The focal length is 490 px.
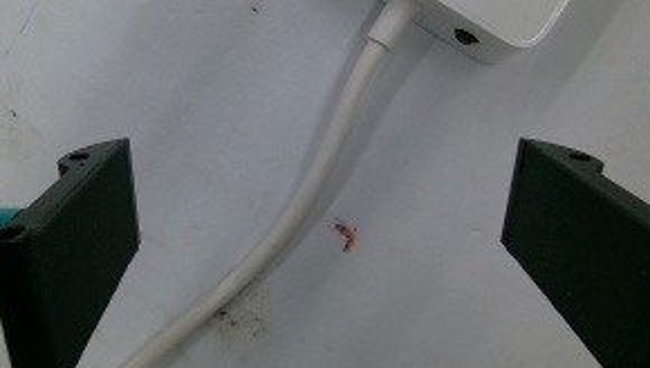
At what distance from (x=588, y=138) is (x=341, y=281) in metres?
0.107

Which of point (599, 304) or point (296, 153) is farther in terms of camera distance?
point (296, 153)

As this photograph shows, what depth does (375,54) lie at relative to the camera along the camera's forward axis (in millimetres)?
171

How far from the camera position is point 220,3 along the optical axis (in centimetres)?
18.1

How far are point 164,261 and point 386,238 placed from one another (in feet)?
0.287

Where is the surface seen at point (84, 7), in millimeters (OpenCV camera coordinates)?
(-95, -69, 179)

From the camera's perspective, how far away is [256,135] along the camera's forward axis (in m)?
0.186

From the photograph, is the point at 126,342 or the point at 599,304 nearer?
the point at 599,304

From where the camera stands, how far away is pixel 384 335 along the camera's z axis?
195 mm

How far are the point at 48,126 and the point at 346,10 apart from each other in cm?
12.6

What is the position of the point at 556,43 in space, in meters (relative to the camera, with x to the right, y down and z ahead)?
(0.086, -0.052, 0.187)

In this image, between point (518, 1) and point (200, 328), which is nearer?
point (518, 1)

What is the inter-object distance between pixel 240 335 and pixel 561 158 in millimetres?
140

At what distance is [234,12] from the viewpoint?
18.2 centimetres

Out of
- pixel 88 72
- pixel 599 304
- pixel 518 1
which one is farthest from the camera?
pixel 88 72

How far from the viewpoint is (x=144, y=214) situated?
0.188m

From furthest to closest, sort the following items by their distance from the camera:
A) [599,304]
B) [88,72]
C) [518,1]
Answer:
[88,72], [518,1], [599,304]

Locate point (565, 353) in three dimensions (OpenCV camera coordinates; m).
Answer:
(0.092, 0.065, 0.198)

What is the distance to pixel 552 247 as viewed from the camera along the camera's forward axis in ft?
0.324

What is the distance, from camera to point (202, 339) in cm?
19.3

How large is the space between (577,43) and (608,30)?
0.040 feet

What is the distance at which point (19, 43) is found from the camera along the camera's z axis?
0.180m

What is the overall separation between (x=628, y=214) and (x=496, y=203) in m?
0.114
